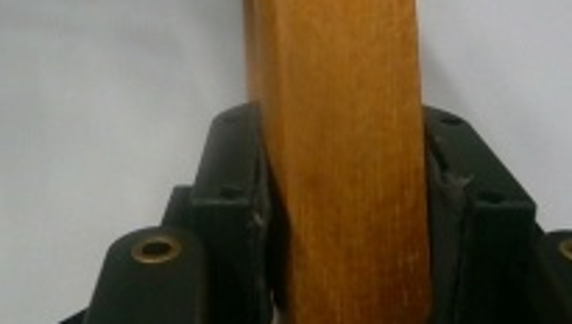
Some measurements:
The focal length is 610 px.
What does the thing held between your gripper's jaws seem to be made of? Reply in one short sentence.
It seems to be made of wood.
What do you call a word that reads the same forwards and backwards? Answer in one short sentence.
It is called a palindrome.
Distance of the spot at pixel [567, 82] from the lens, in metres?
0.288 m
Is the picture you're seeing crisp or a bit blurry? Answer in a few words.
A bit blurry.
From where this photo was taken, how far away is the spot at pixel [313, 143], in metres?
0.083 m
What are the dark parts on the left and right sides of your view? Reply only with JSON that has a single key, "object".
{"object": "gripper fingers"}
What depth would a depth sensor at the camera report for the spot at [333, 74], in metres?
0.083 m
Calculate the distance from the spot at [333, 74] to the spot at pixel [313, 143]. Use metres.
0.010 m
